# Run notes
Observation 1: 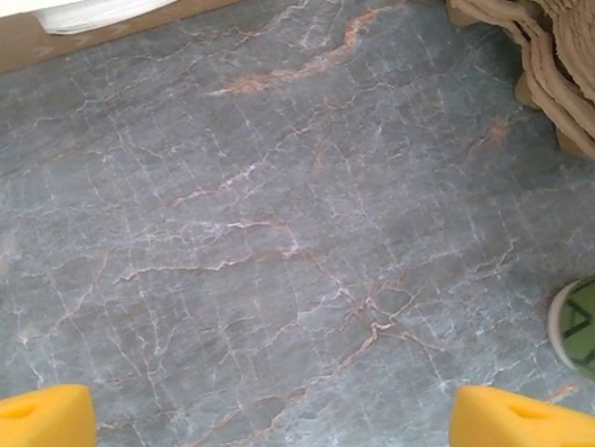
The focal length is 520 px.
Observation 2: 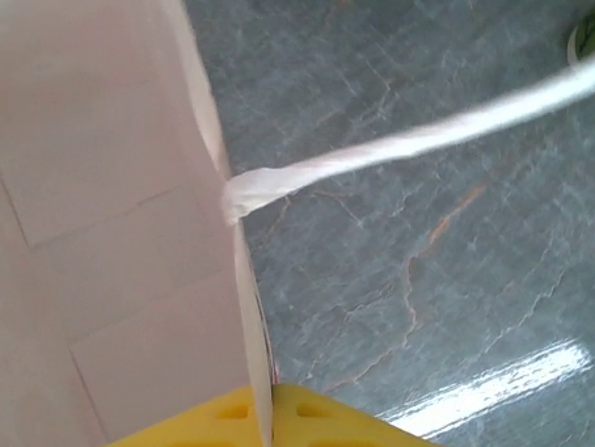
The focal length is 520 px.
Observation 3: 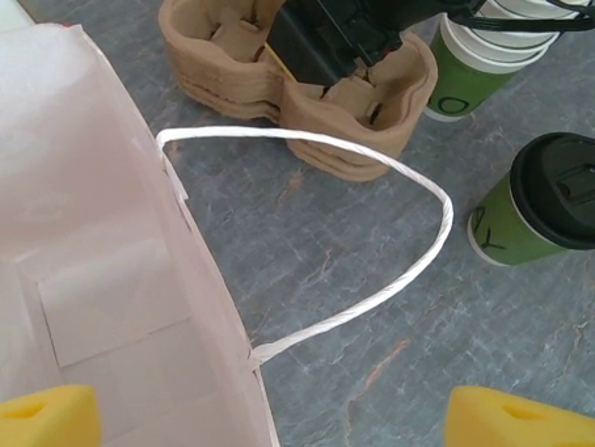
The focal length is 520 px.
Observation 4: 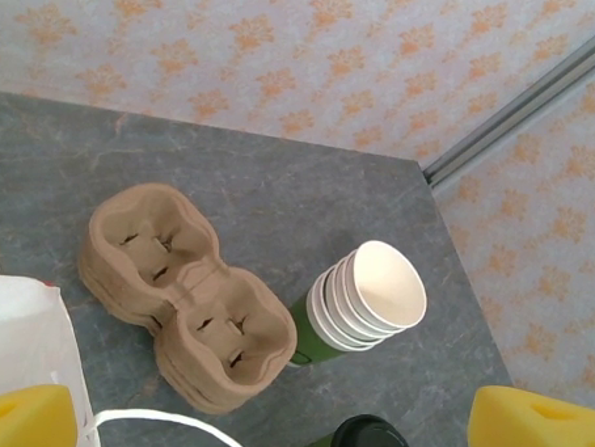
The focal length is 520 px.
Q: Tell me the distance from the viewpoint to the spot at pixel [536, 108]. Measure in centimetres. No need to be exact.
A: Roughly 83cm from the viewpoint.
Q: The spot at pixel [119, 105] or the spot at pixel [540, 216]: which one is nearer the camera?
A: The spot at pixel [119, 105], it seems.
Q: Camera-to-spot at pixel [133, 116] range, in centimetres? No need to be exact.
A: About 64cm from the camera.
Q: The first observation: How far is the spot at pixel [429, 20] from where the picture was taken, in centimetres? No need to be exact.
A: Somewhere near 34cm.
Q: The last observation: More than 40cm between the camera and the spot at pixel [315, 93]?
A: yep
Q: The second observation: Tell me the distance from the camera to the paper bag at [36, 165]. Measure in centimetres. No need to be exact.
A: Estimated at 32cm.
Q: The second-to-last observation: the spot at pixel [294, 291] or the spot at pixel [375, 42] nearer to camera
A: Closer: the spot at pixel [375, 42]
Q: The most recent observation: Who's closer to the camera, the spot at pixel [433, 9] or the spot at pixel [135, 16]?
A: The spot at pixel [135, 16] is in front.
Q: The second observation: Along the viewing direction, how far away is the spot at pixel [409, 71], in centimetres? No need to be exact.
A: I'd estimate 37cm.
